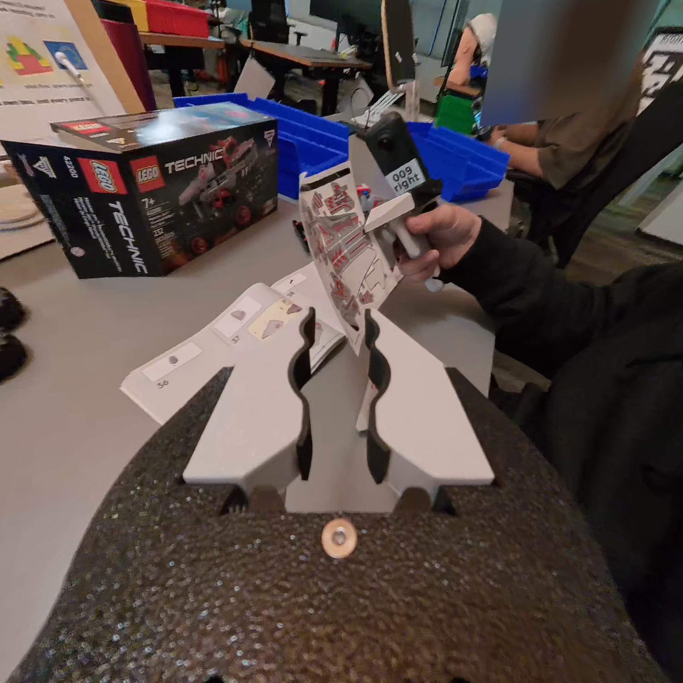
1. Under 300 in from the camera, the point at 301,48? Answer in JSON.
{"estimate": true}
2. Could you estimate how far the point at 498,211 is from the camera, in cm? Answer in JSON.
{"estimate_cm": 75.8}
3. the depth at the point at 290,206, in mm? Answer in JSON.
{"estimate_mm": 557}
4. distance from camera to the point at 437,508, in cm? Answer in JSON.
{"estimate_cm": 6.5}
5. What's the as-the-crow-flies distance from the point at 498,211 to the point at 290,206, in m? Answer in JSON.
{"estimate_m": 0.560}
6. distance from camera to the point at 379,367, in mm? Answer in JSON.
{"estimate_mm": 102}
